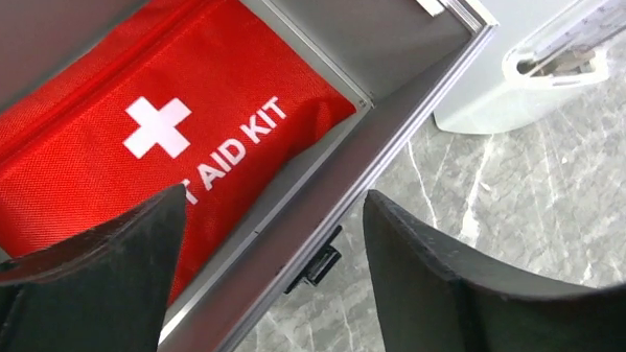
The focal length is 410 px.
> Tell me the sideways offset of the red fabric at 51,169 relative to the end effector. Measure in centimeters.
Seen from the wrist camera, the red fabric at 51,169 is offset from the fingertips by 11.4 centimeters to the left.
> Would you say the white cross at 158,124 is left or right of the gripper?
Aligning the TCP with the white cross at 158,124 requires a shift to the left.
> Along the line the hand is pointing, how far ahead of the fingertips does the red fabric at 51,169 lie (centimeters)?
The approach-axis offset between the TCP and the red fabric at 51,169 is 3.8 centimeters.
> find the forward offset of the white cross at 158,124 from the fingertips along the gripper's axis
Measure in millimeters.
The along-axis distance from the fingertips to the white cross at 158,124 works out to 66 millimeters.
